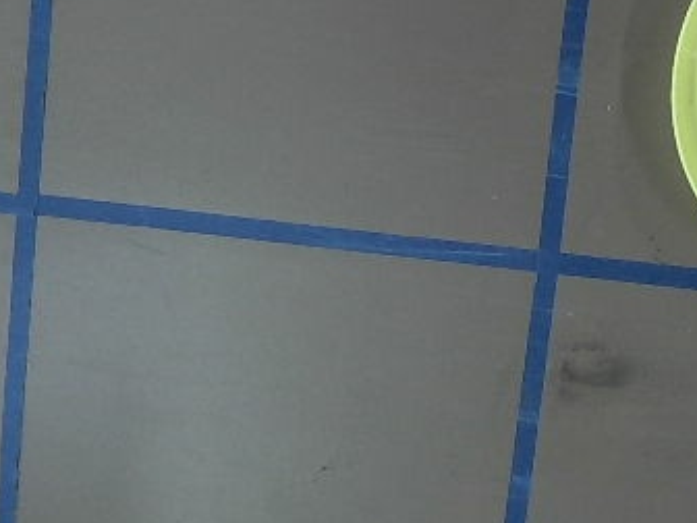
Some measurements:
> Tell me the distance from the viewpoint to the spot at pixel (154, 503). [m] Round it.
0.48m from the camera.
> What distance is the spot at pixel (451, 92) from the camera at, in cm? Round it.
43cm.
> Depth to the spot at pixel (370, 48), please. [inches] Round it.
Around 17in.
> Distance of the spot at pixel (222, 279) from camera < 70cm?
yes
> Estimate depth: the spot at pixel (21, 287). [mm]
475mm from the camera.
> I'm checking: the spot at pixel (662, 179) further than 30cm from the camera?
yes
